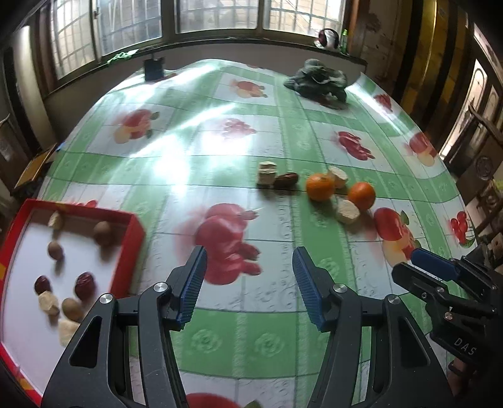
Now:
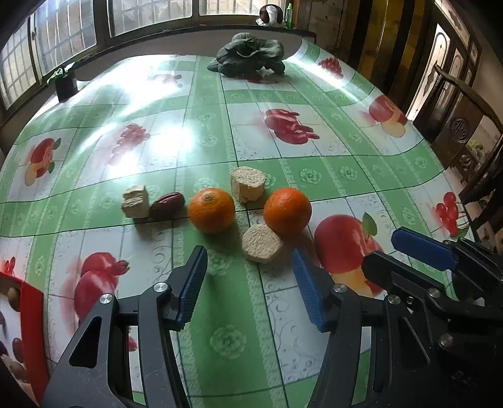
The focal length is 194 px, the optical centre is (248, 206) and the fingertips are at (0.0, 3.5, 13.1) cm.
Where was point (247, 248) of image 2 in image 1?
[341, 212]
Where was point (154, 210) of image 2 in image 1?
[279, 181]
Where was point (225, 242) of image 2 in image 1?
[324, 209]
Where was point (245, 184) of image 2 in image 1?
[338, 176]
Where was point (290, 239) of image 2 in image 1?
[361, 214]
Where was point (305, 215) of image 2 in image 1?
[372, 201]
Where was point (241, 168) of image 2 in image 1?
[332, 167]
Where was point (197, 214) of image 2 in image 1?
[316, 187]
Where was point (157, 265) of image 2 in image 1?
[280, 216]
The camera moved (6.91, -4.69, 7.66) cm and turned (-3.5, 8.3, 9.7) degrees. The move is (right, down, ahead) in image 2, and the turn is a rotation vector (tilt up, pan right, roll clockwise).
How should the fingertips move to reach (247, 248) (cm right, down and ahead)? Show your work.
Same point in image 1: (341, 212)
Lens distortion: too large to triangulate
Depth ≈ 12.2 cm
Right of the camera = (x − centre x) × depth ÷ focal length = (247 − 248) × 12.2 ÷ 194 = -0.1 cm
Down from the camera = (y − centre y) × depth ÷ focal length = (248 − 206) × 12.2 ÷ 194 = 2.6 cm
Offset = (right, down, depth) − fingertips = (-0.1, 2.6, 12.2) − (0.0, 3.5, 13.1) = (-0.1, -0.9, -0.9) cm
Between the fingers? yes
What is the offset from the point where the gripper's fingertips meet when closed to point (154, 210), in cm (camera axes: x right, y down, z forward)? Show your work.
Same point in image 1: (279, 181)
Lens distortion: too large to triangulate
Depth ≈ 13.5 cm
Right of the camera ≈ -7.2 cm
Down from the camera ≈ 0.3 cm
Offset = (right, down, depth) − fingertips = (-7.2, 0.3, 13.5) − (0.0, 3.5, 13.1) = (-7.2, -3.2, 0.4) cm
Between the fingers? no
